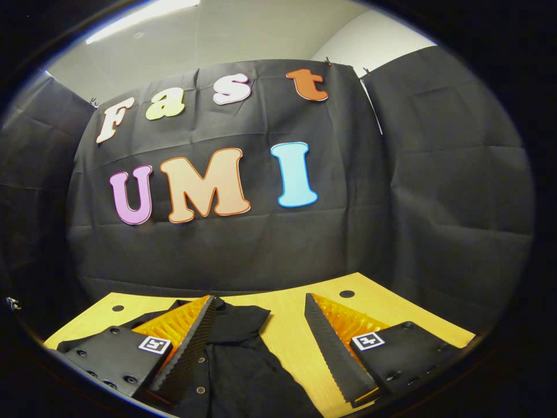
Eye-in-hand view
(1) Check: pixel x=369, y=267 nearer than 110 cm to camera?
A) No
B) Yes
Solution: B)
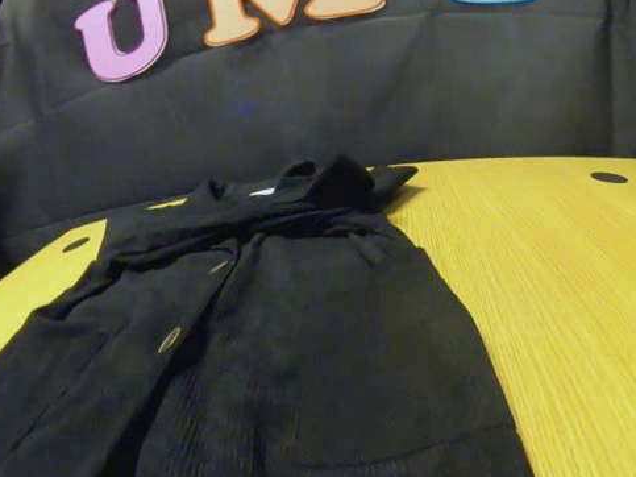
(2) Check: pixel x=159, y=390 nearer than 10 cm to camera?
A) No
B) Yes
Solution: A)
